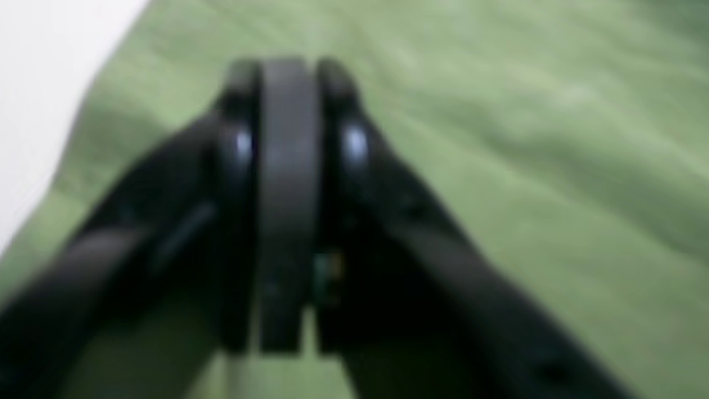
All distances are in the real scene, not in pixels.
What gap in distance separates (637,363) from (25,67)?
18.1 centimetres

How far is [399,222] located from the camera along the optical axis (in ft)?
0.29

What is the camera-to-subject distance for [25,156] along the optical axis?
0.17 meters

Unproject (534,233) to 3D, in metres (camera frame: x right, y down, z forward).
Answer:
(0.048, 0.009, 0.199)

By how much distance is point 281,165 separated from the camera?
0.10 metres

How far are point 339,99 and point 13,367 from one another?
6.1cm

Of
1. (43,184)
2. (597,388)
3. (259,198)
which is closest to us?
(597,388)

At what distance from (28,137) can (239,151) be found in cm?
10.2

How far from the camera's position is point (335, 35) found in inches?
7.76

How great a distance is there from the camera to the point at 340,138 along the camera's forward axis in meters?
0.10

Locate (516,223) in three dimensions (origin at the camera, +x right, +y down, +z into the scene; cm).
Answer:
(4.3, 0.6, 19.8)

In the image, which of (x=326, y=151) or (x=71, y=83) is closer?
(x=326, y=151)

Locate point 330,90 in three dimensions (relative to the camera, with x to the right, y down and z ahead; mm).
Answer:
(-4, -17, 107)

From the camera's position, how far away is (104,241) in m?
0.08

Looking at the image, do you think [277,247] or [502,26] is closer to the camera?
[277,247]

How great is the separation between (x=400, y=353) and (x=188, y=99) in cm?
11.9

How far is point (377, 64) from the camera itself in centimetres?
19.8

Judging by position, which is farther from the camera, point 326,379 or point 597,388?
point 326,379

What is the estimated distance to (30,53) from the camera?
0.584ft

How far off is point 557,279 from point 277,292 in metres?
0.11

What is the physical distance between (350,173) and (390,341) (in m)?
0.02

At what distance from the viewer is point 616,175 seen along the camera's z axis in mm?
206

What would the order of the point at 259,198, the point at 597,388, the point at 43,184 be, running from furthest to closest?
the point at 43,184, the point at 259,198, the point at 597,388
